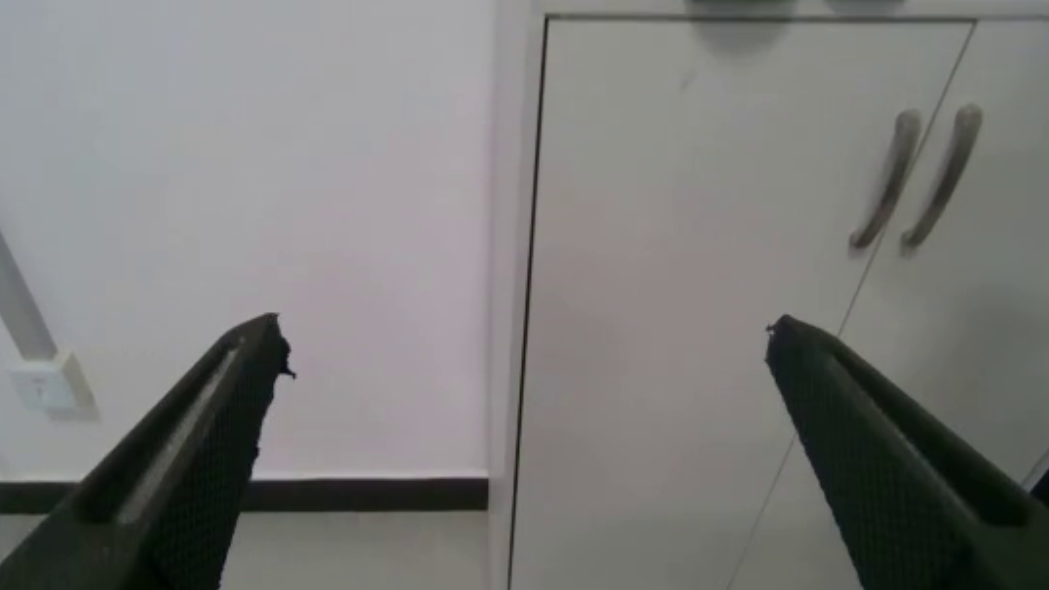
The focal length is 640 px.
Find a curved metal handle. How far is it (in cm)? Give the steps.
Location: (907, 126)
Endpoints: (863, 246), (916, 111)
Apparent size = sqrt((916 - 863)^2 + (246 - 111)^2) = 145 px
True size ≈ 9.9 cm
Depth = focal length * true size / apparent size = 640 * 9.9 / 145 = 43.7 cm
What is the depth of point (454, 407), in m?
0.96
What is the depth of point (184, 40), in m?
0.67
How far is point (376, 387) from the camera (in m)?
0.94
